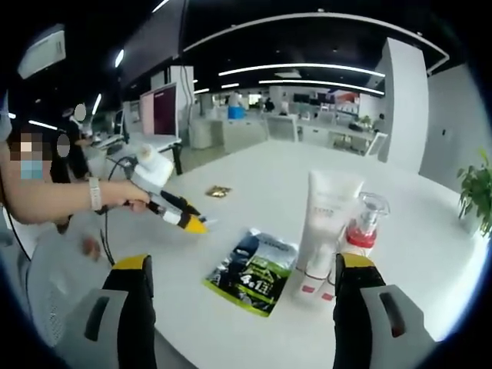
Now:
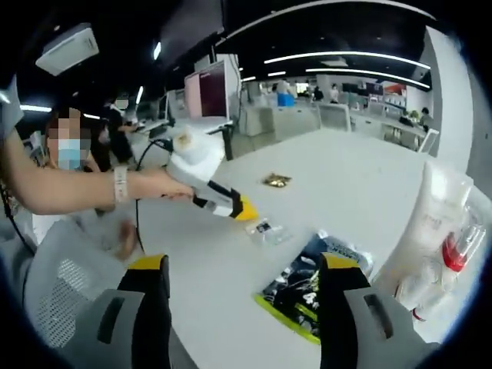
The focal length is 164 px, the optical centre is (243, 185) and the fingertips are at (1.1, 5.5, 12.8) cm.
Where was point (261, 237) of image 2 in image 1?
[205, 237]
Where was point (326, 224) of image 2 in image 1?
[258, 224]
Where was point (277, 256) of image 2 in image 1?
[218, 250]
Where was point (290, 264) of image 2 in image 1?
[229, 256]
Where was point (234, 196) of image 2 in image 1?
[182, 204]
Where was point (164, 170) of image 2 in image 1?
[129, 180]
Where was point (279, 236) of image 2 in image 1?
[219, 235]
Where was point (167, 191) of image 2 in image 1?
[131, 196]
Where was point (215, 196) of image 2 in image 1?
[166, 203]
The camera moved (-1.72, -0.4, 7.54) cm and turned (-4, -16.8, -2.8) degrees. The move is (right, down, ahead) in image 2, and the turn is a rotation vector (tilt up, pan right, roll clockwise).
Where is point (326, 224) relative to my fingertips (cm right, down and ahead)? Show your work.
Match in image 1: (258, 224)
Lens distortion: too large to triangulate
Estimated depth ≈ 26.7 cm
Right of the camera ≈ 15.3 cm
Down from the camera ≈ 7.1 cm
From the fingertips = (right, down, depth) − fingertips = (15.3, 7.1, 26.7) − (1.1, 5.5, 12.8) = (14.2, 1.6, 13.9) cm
Between the fingers? no
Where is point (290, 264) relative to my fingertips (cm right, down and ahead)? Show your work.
Match in image 1: (229, 256)
Lens distortion: too large to triangulate
Estimated depth ≈ 20.9 cm
Right of the camera ≈ 6.9 cm
Down from the camera ≈ 11.5 cm
From the fingertips = (right, down, depth) − fingertips = (6.9, 11.5, 20.9) − (1.1, 5.5, 12.8) = (5.8, 6.0, 8.1) cm
Between the fingers? no
